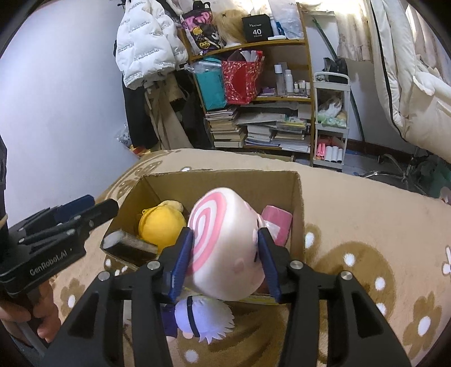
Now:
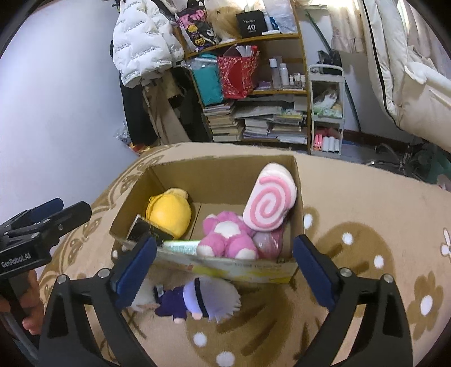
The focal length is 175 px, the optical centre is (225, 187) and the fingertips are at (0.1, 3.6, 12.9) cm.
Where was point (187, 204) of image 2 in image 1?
[182, 217]
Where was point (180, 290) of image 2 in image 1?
[171, 307]
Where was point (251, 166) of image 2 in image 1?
[250, 180]
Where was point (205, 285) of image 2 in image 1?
[198, 305]
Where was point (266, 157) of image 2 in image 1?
[267, 173]
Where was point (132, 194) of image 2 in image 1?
[125, 204]
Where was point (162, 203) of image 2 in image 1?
[155, 216]
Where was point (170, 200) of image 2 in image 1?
[164, 213]
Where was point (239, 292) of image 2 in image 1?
[233, 312]
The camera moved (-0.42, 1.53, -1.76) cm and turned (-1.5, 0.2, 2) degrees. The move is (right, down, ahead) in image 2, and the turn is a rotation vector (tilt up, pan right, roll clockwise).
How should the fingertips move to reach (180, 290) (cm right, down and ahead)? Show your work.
Match in image 1: (171, 307)
Lens distortion: too large to triangulate
Depth ≈ 19.0 cm
Right of the camera ≈ -5.7 cm
Down from the camera ≈ 13.1 cm
From the fingertips = (right, down, depth) − fingertips = (-5.7, 13.1, 19.0) − (0.1, 3.6, 12.9) = (-5.8, 9.5, 6.1) cm
Between the fingers? no
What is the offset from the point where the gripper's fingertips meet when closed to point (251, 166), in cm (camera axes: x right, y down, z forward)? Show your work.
Match in image 1: (250, 180)
Lens distortion: small
With the camera's turn undone = (250, 180) rotated by (1.5, -0.2, -2) degrees = (249, 175)
Disparity in y = 175 − 166 = 9 px, too small to triangulate
Depth ≈ 24.8 cm
Right of the camera ≈ 3.8 cm
Down from the camera ≈ -3.1 cm
From the fingertips = (right, down, depth) − fingertips = (3.8, -3.1, 24.8) − (0.1, 3.6, 12.9) = (3.7, -6.7, 11.9) cm
Between the fingers? no
